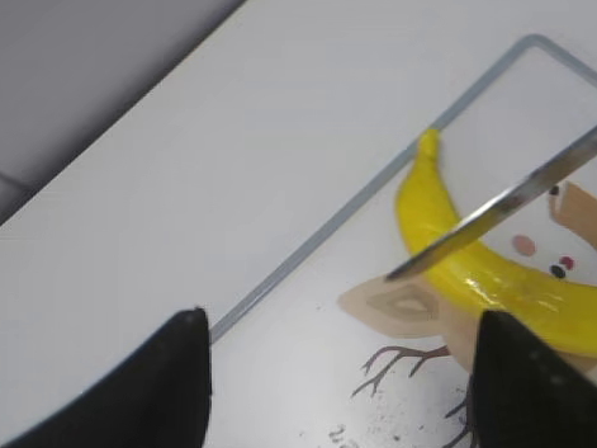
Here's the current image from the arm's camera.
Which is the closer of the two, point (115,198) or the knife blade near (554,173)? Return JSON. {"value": "knife blade near (554,173)"}
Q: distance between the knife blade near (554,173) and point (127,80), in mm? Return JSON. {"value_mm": 288}
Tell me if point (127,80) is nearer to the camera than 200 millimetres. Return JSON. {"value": false}
